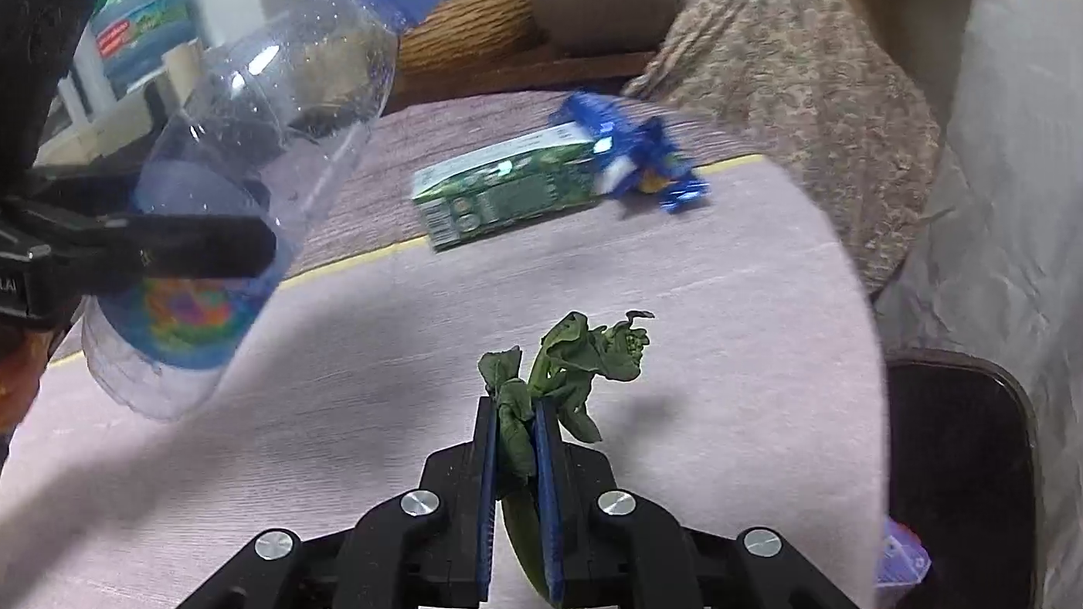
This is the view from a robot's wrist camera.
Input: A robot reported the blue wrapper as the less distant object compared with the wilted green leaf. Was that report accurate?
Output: no
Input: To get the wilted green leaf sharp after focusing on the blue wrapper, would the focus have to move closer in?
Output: yes
